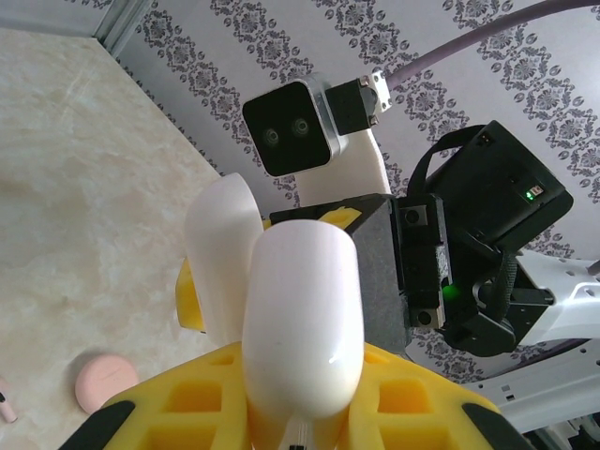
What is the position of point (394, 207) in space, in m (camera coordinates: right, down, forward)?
(0.043, -0.009, 0.157)

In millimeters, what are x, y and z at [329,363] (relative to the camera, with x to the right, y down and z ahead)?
(6, 22, 60)

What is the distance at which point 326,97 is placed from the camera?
177 mm

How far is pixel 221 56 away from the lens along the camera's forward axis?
0.661 m

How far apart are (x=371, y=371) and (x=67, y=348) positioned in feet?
1.055

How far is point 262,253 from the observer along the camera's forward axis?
0.239 feet

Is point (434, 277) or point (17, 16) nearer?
point (434, 277)

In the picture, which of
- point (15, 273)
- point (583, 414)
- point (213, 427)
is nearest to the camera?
point (213, 427)

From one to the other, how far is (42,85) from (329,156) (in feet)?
1.558

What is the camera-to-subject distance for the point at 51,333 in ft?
1.002

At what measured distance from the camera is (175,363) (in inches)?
14.77

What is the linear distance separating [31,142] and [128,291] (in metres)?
0.200

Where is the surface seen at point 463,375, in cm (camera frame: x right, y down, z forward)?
(35.6, 30.9, 76.6)

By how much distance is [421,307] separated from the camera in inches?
6.56

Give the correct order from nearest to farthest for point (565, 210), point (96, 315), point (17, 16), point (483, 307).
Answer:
point (565, 210) → point (483, 307) → point (96, 315) → point (17, 16)

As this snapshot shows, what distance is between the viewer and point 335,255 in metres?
0.072

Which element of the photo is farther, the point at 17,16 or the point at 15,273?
the point at 17,16

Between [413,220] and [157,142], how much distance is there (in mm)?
511

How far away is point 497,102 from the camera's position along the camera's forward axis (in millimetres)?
577

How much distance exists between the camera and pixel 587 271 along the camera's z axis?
28.2cm

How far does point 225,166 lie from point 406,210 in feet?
1.990

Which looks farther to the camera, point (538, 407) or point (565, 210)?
point (538, 407)

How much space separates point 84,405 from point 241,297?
0.859ft
